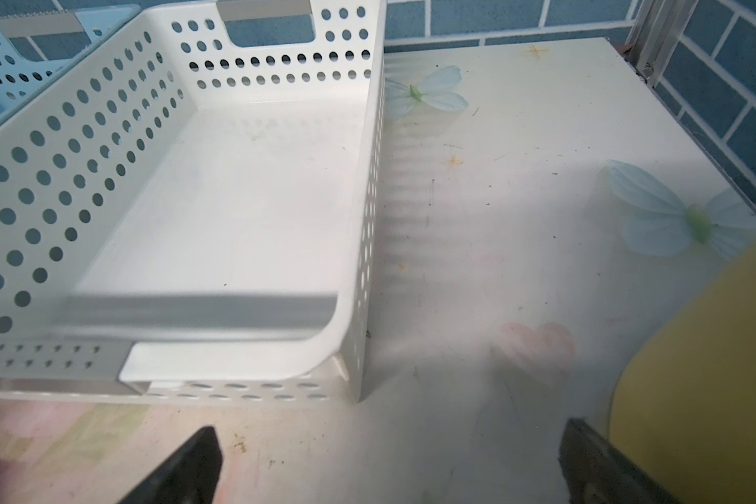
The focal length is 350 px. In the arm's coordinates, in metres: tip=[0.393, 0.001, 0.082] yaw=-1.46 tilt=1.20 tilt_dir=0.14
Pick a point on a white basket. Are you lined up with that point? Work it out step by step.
White basket: at (44, 176)
Spot straight below the gripper: (396, 486)
Offset right in the image ≈ -0.210 m
Offset up in the image ≈ 0.140 m
Image right, in the arm's axes = (cos(yaw), sin(yaw)) = (cos(-1.46), sin(-1.46)) = (0.111, -0.994)
Image up, in the arm's axes = (-sin(yaw), cos(yaw)) = (0.994, 0.111)
Move = offset right × image right + offset up × image up = -0.210 × (0.111, -0.994) + 0.140 × (0.994, 0.111) = (0.116, 0.224) m
Target = tip + move = (0.393, 0.001) + (0.116, 0.224) = (0.509, 0.225) m
Length of the move = √(0.116² + 0.224²) = 0.252 m
Lined up (within 0.02 m)? 0.252 ≥ 0.02, so no
